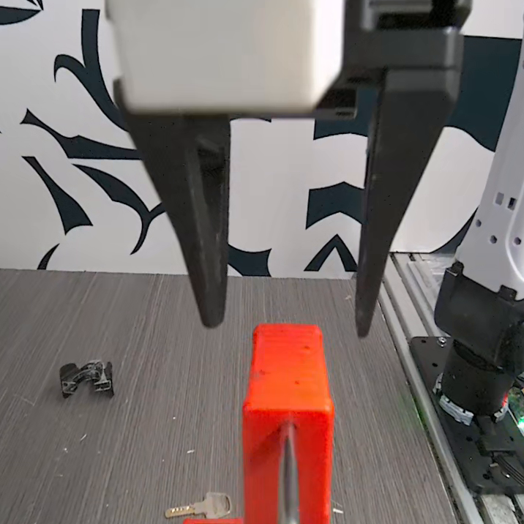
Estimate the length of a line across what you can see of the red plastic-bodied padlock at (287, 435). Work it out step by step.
Real span ≈ 2.0 cm
Edges: (242, 435), (332, 435)
Apparent span = 332 − 242 = 90 px
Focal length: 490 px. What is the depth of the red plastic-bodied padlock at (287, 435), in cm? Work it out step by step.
Depth = focal length × real span ÷ apparent span = 490 × 2.0 ÷ 90 = 10.9 cm
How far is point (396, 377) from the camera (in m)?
0.539
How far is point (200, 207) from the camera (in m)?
0.155
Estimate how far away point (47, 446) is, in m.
0.434
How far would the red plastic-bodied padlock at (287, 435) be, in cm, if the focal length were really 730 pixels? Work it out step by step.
Depth = focal length × real span ÷ apparent span = 730 × 2.0 ÷ 90 = 16.2 cm
